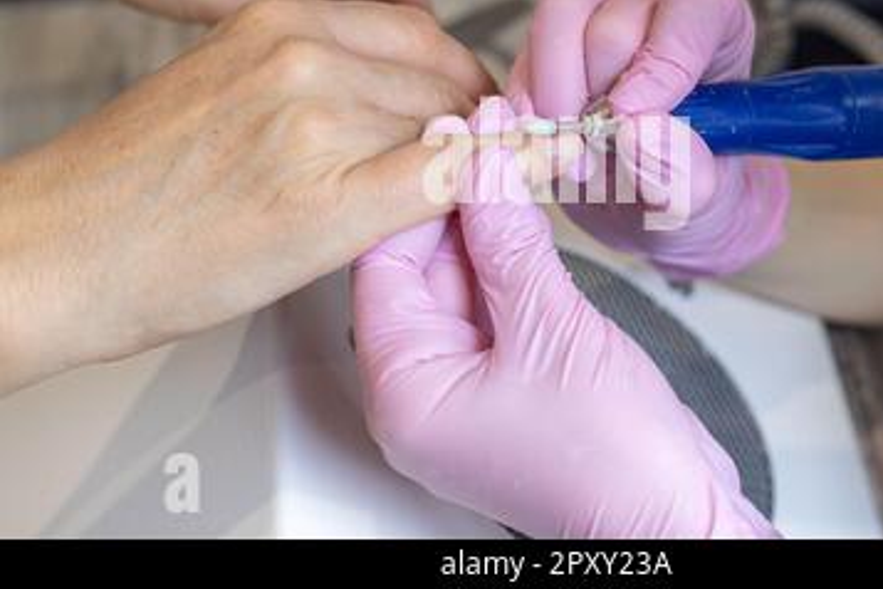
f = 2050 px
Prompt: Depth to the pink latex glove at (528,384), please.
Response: approx. 56.1 cm

